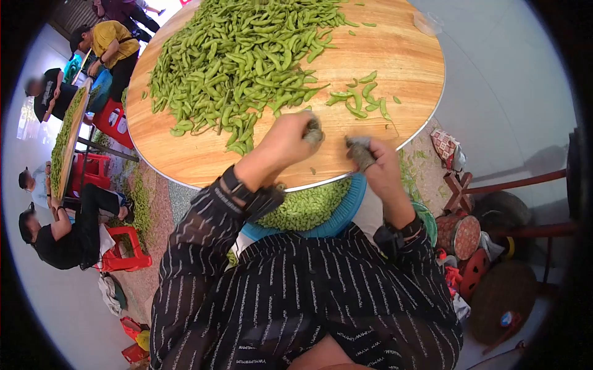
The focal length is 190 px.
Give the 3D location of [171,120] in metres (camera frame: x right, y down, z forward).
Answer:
(-0.309, -0.145, 0.392)

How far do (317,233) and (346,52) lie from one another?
48.5 cm

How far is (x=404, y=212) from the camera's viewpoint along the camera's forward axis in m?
0.25

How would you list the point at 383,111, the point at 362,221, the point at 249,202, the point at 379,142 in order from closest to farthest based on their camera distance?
the point at 379,142 → the point at 249,202 → the point at 383,111 → the point at 362,221

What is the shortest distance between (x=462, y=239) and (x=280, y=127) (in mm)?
1054

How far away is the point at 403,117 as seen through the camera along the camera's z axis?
1.073ft

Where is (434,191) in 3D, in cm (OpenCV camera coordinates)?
(91.9, 9.2, 98.1)

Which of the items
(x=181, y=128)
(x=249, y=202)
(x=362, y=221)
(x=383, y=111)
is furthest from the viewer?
(x=362, y=221)

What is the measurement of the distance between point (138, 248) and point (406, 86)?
1836 mm

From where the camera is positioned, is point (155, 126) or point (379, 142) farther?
point (155, 126)

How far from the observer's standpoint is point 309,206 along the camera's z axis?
0.57 meters

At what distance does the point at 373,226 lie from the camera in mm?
467

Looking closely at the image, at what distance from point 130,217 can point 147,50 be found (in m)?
1.27

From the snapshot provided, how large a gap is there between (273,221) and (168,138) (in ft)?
1.27

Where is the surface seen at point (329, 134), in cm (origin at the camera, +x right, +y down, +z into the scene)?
(6.6, -8.0, 34.0)

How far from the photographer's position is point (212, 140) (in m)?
0.37

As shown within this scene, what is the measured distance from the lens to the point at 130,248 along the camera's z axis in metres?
1.05

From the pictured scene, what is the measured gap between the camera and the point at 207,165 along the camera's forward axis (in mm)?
357

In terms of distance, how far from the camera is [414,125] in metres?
0.32

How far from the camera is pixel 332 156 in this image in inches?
13.16

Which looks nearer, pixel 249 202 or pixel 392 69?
pixel 249 202

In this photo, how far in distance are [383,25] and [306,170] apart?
0.50m

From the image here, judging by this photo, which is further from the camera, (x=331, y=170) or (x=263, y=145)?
(x=331, y=170)
